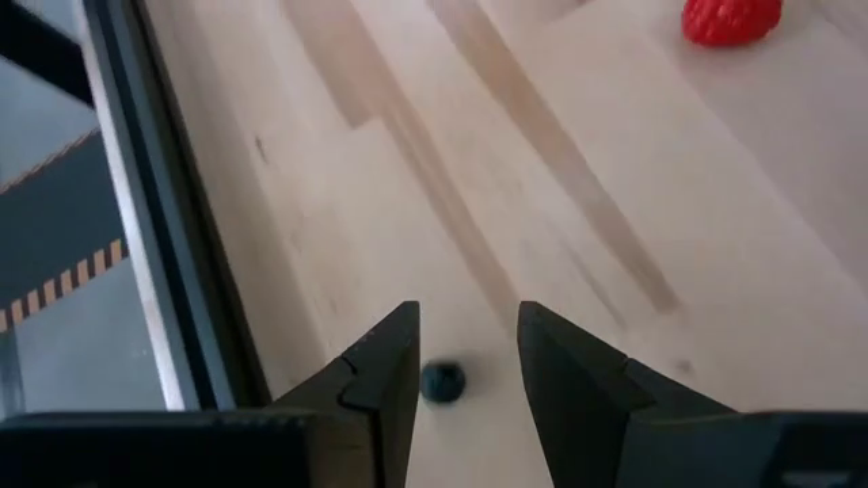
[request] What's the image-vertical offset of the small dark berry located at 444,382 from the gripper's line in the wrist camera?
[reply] Shift 3.1cm down to line up.
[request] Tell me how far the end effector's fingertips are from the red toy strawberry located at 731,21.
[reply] Looks like 12.8cm.
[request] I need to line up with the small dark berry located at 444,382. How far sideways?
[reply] About 0.8cm to the left, I think.
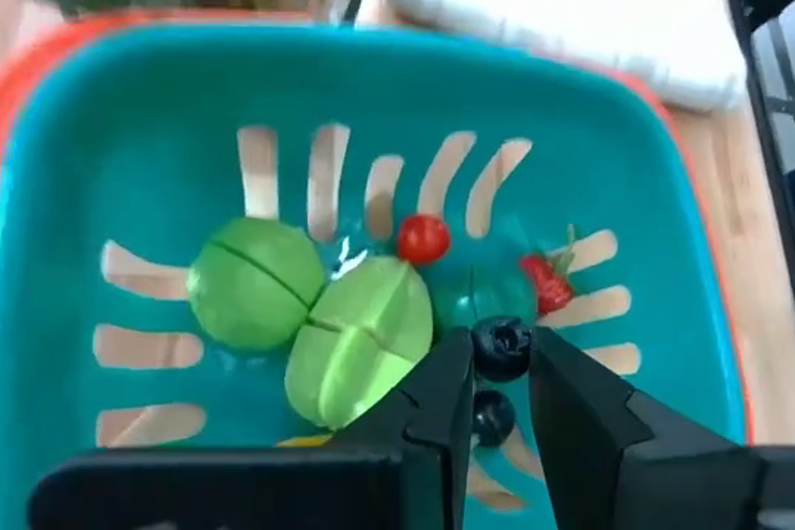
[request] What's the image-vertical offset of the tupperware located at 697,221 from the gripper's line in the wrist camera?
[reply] Shift 0.8cm up to line up.
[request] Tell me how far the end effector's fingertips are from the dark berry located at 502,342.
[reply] Looks like 0.8cm.
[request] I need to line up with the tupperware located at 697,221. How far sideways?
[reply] About 8.3cm to the right, I think.
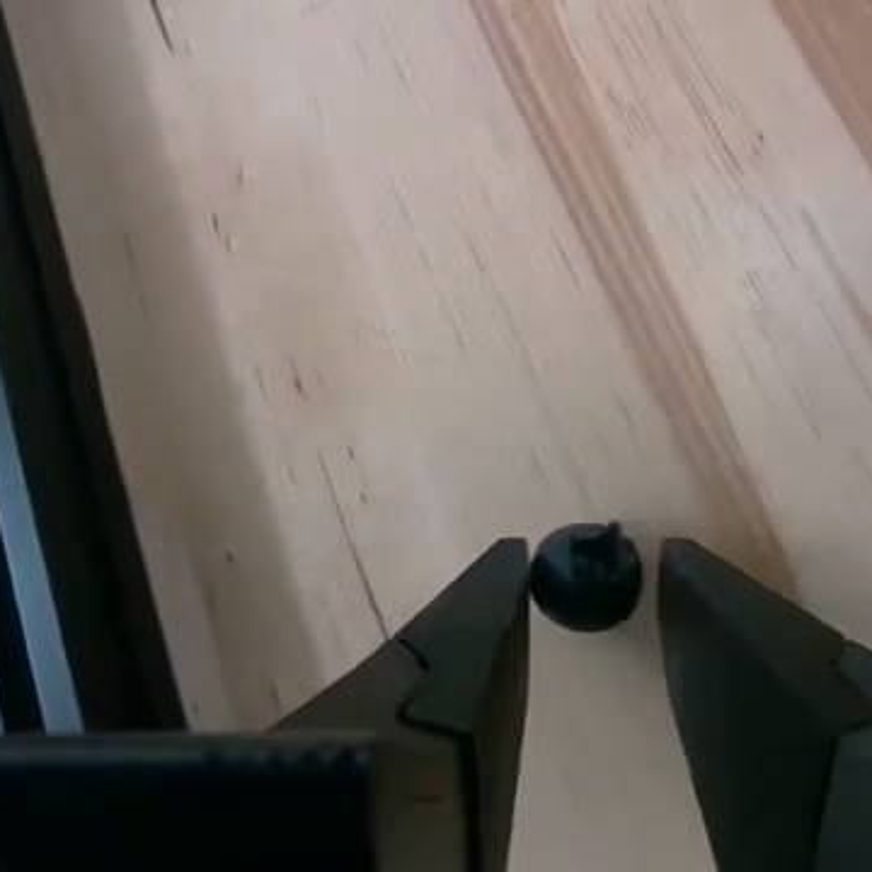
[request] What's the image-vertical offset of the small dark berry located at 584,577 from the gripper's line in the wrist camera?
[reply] Shift 0.4cm up to line up.
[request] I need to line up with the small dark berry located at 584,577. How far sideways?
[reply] About 0.4cm to the left, I think.
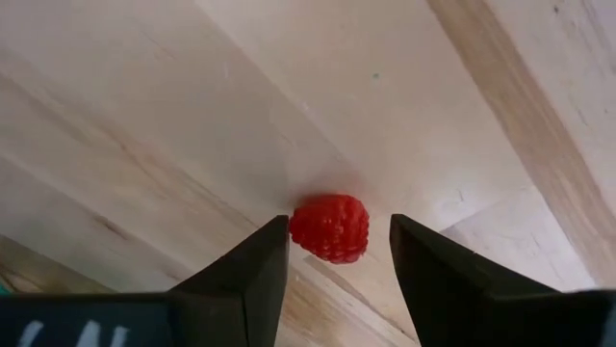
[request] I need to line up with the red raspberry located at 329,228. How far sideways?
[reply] About 0.5cm to the left, I think.
